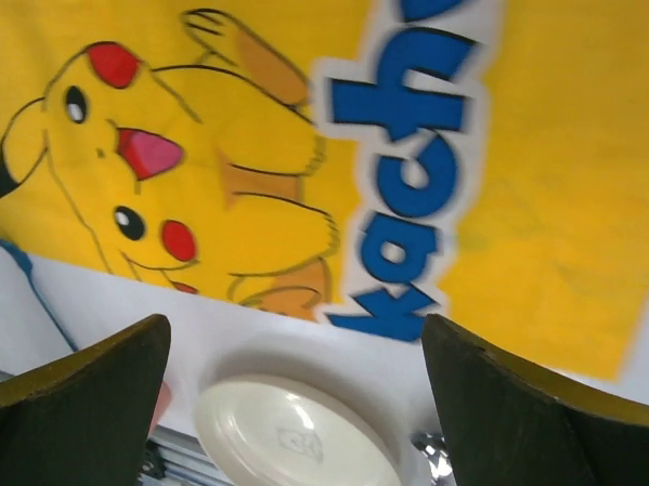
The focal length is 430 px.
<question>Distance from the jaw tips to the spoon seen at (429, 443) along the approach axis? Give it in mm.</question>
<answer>about 17 millimetres</answer>
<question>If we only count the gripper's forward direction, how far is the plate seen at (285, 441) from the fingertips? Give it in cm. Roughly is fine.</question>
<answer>about 5 centimetres</answer>
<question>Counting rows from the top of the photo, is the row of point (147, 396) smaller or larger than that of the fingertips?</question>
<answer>larger</answer>
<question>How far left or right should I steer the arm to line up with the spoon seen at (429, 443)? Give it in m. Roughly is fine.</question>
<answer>0.09 metres to the right</answer>
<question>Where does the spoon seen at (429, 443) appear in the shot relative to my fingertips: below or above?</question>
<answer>below</answer>
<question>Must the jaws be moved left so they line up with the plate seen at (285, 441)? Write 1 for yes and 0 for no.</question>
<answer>1</answer>
